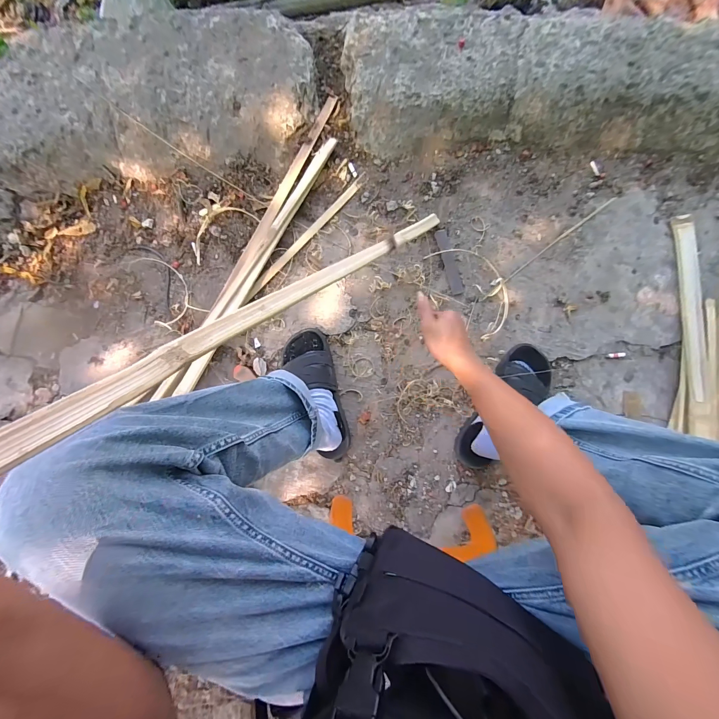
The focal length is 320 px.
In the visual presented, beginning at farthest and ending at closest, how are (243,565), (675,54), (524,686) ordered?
1. (675,54)
2. (243,565)
3. (524,686)

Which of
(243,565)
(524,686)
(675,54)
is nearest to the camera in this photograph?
(524,686)

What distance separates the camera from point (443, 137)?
703 millimetres

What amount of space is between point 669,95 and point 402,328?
68.8 centimetres

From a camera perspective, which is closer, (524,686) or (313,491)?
(524,686)

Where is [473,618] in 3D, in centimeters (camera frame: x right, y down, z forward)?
(9.2, 21.0, 26.0)

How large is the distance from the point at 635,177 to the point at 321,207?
0.70 m

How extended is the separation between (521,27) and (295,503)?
1079mm

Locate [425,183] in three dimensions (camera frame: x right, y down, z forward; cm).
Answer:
(15.0, -40.2, 73.1)

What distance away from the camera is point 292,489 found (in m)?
0.69

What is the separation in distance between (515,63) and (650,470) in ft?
2.51

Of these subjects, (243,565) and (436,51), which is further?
(436,51)

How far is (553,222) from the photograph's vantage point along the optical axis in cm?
71.3

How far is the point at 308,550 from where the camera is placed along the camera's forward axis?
346mm

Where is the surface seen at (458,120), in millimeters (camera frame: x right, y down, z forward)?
(210, -508, 681)

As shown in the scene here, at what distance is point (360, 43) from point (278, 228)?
0.41m

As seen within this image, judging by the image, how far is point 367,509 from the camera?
0.69m

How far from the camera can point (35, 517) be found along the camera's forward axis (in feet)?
0.73

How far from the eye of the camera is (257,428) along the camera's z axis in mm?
439

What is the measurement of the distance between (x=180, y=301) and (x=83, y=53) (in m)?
0.53

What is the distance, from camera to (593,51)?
0.63m

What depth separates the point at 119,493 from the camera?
249mm

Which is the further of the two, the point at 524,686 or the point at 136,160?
the point at 136,160
